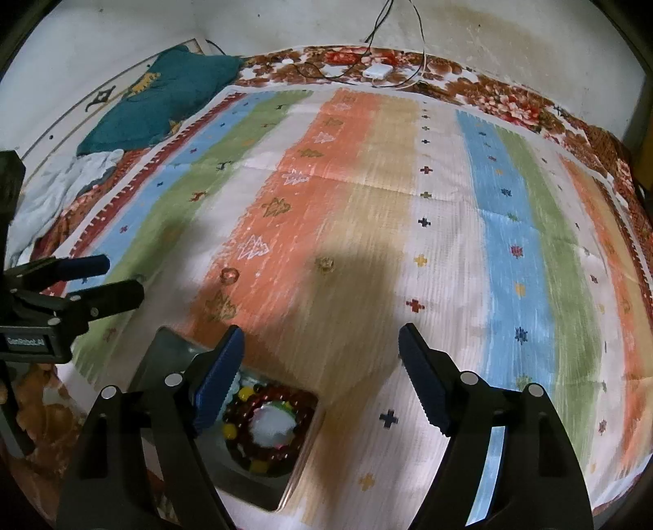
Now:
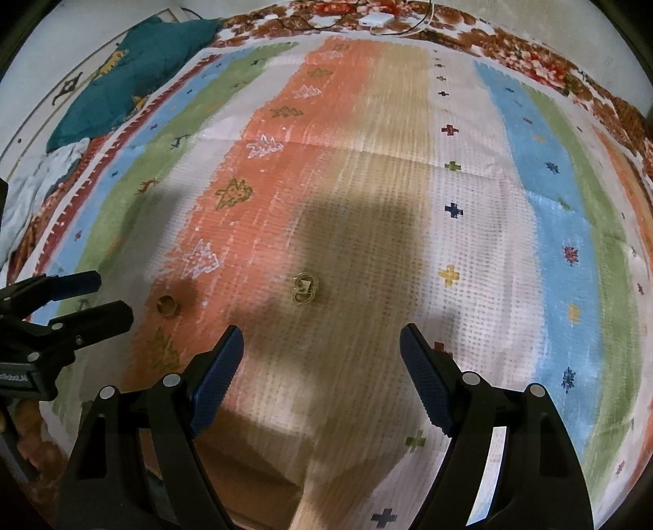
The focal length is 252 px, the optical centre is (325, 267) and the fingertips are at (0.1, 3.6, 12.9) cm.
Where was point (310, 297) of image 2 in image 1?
[332, 269]
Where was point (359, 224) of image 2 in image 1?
[363, 228]
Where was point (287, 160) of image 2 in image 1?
[314, 188]
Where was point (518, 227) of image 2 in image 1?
[470, 231]
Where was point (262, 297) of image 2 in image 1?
[300, 270]
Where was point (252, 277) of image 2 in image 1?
[293, 258]
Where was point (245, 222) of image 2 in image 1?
[286, 225]
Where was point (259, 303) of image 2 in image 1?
[297, 273]
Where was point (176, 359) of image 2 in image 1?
[232, 311]
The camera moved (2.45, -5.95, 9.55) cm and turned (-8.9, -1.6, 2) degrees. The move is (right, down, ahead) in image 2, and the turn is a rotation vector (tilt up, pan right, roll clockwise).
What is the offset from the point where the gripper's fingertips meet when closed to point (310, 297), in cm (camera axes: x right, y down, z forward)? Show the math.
In image 1: (332, 269)
Lens distortion: small
Corrected for the turn = (332, 269) rotated by (8.9, 1.6, -2) degrees = (339, 229)
Parallax in y = 229 - 297 = -68 px
Pixels from centre = 229 - 267 = -38 px
Depth = (focal length * move down - pixels from centre * move ahead) / parallax = (252 * (-5.95) - (-38) * 9.55) / (-68) = (-1499.4 - (-362.9)) / (-68) = -1136.5 / (-68) = 16.7 cm
Right of the camera = (x - centre x) * depth / focal length = (310 - 325) * 16.7 / 252 = -1.0 cm
Down from the camera = (y - centre y) * depth / focal length = (297 - 267) * 16.7 / 252 = 2.0 cm
From the fingertips = (right, down, depth) - fingertips = (-1.0, 2.0, 16.7) - (0.1, 3.6, 12.9) = (-1.1, -1.6, 3.8) cm
Between the fingers? no
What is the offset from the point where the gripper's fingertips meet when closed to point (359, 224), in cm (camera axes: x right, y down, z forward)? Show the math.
In image 1: (363, 228)
Lens distortion: small
Corrected for the turn = (363, 228) rotated by (8.9, 1.6, -2) degrees = (370, 185)
Parallax in y = 185 - 224 = -39 px
Pixels from centre = 185 - 267 = -82 px
Depth = (focal length * move down - pixels from centre * move ahead) / parallax = (252 * (-5.95) - (-82) * 9.55) / (-39) = (-1499.4 - (-783.1)) / (-39) = -716.3 / (-39) = 18.4 cm
Right of the camera = (x - centre x) * depth / focal length = (359 - 325) * 18.4 / 252 = 2.5 cm
Down from the camera = (y - centre y) * depth / focal length = (224 - 267) * 18.4 / 252 = -3.1 cm
From the fingertips = (right, down, depth) - fingertips = (2.5, -3.1, 18.4) - (0.1, 3.6, 12.9) = (2.4, -6.7, 5.5) cm
Between the fingers? no
